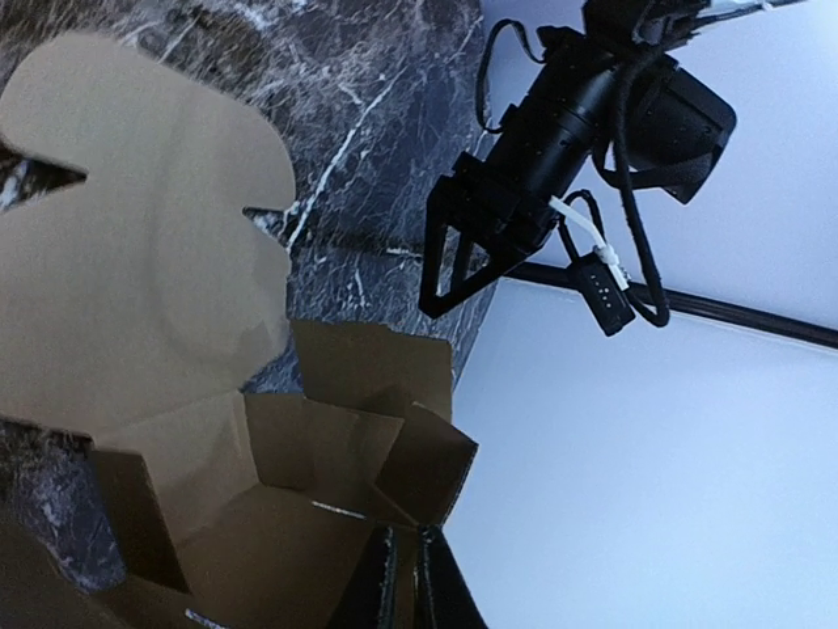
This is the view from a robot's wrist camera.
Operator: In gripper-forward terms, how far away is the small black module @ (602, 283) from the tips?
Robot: 181 millimetres
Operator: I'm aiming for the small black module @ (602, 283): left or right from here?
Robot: Right
